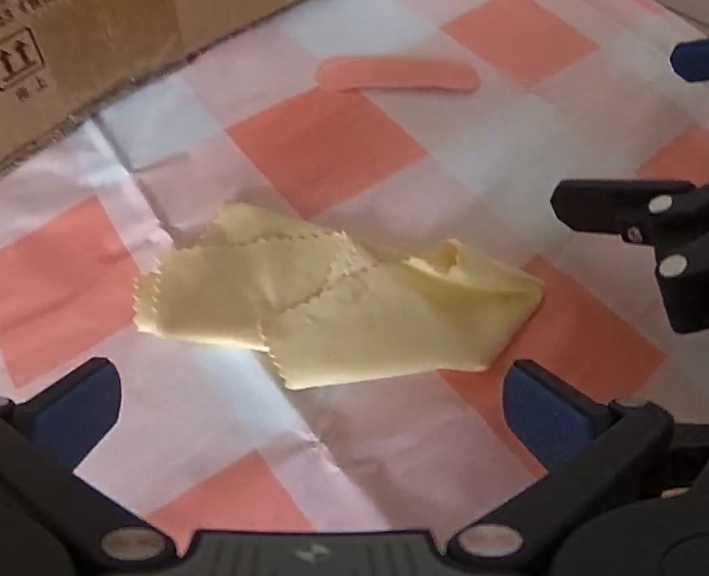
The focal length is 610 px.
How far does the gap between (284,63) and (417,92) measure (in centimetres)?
5.9

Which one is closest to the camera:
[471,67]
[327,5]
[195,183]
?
[195,183]

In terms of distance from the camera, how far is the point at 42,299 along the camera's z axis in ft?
0.61

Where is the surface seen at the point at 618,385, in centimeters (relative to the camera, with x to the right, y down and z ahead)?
(8.0, 3.1, 17.2)

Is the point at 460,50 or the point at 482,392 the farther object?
the point at 460,50

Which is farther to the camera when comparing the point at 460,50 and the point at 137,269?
the point at 460,50

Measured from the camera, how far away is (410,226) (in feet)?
0.67

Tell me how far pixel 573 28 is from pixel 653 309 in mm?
153

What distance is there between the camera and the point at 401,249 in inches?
7.79

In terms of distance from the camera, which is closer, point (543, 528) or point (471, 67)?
point (543, 528)

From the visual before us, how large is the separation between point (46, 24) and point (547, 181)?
192mm

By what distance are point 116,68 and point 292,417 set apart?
0.15 meters

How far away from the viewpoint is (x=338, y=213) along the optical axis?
0.679 ft

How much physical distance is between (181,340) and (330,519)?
0.07m

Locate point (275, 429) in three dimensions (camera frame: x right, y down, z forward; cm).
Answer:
(-2.2, 4.0, 16.5)

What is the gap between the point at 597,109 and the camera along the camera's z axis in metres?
0.23

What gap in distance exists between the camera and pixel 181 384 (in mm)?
171

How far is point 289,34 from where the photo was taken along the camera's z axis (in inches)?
10.14

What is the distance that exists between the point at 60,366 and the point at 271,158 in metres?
0.11

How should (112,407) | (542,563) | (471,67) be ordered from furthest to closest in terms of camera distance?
(471,67) > (112,407) > (542,563)

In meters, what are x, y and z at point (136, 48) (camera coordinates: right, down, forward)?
(-0.087, -0.095, 0.218)

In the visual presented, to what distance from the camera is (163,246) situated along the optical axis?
0.20m

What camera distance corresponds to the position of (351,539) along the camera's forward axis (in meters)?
0.07
